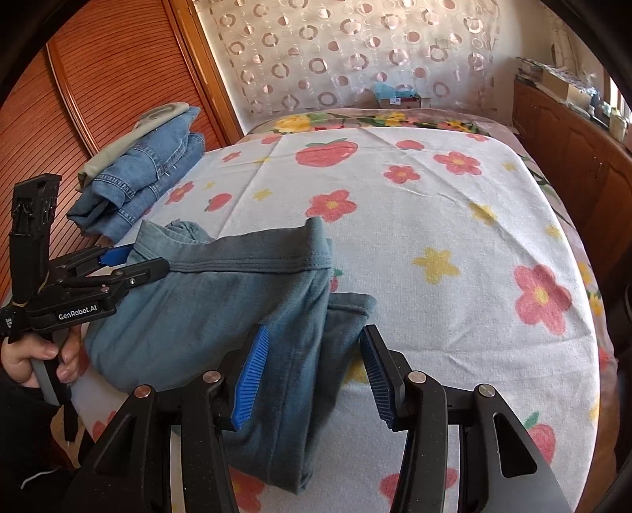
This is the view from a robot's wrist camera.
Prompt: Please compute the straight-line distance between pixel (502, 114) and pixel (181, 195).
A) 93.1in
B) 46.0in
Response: A

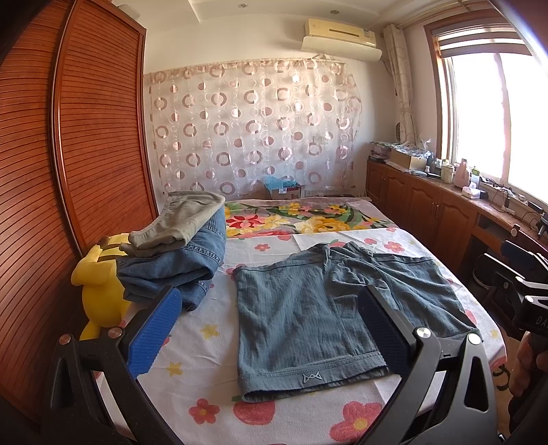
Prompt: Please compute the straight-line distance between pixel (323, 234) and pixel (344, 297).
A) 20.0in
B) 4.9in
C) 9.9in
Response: C

